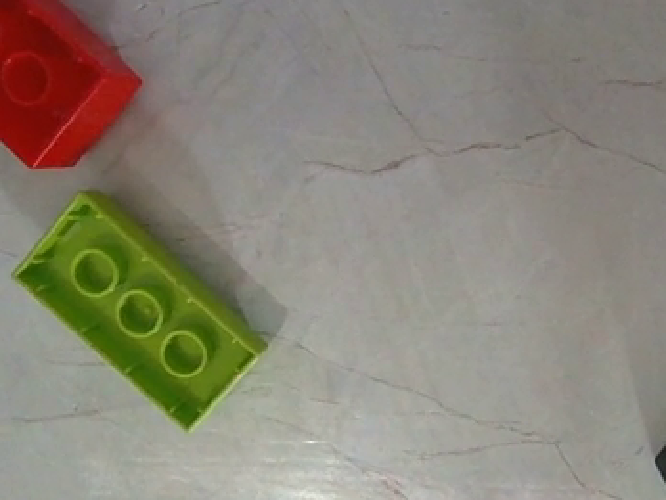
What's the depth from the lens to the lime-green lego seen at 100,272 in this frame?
approximately 8 inches
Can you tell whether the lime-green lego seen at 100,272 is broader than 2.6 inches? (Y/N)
N
